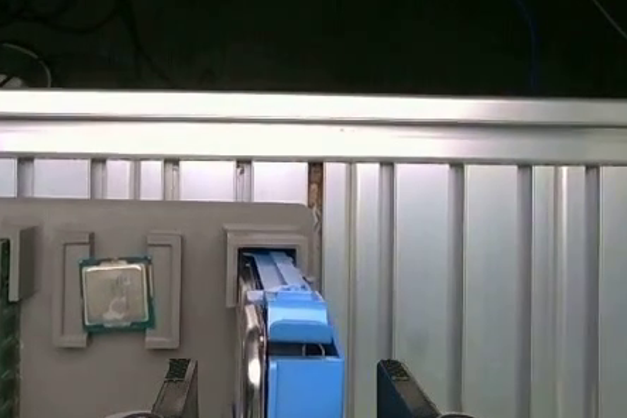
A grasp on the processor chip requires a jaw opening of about 36 mm.
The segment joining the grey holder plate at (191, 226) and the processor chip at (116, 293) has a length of 51 mm.
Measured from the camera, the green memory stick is 279 mm away.
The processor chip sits 285 mm from the camera.
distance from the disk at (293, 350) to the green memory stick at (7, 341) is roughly 190 mm
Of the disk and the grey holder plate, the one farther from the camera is the grey holder plate.
